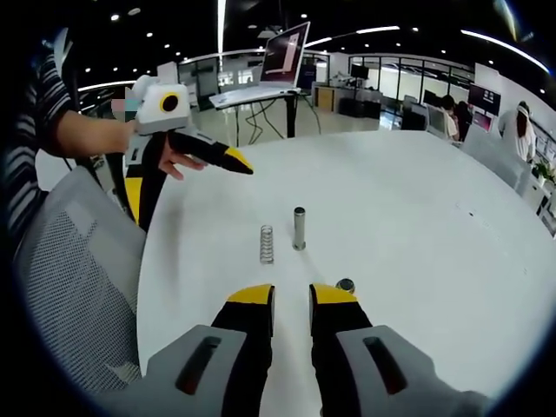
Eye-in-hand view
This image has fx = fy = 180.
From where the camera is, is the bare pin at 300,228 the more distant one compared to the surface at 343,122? no
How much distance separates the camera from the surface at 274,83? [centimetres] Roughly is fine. 57 cm
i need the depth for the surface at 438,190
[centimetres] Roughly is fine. 31 cm
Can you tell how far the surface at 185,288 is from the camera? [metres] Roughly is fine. 0.18 m
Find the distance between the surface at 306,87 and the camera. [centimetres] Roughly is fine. 458 cm
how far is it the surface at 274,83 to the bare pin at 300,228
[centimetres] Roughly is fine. 60 cm
